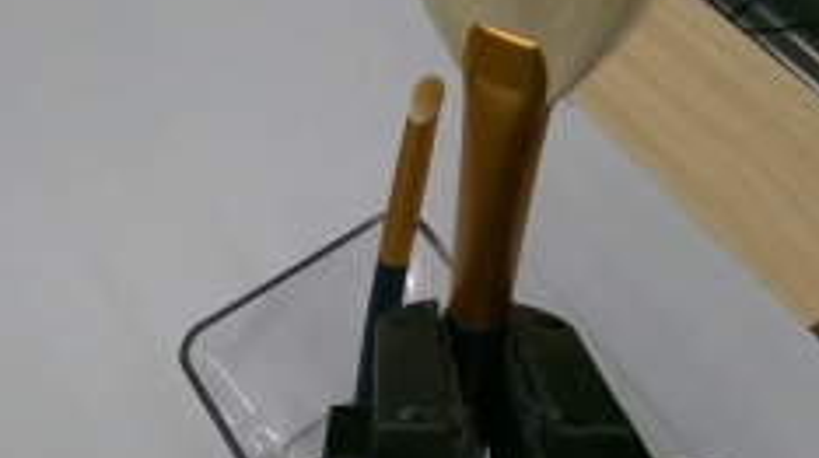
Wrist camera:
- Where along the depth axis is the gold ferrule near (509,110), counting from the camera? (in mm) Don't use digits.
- Eighty-one millimetres
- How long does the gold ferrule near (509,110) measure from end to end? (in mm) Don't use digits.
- Thirty-six millimetres
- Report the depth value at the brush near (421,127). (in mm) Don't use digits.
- One hundred fifty-two millimetres
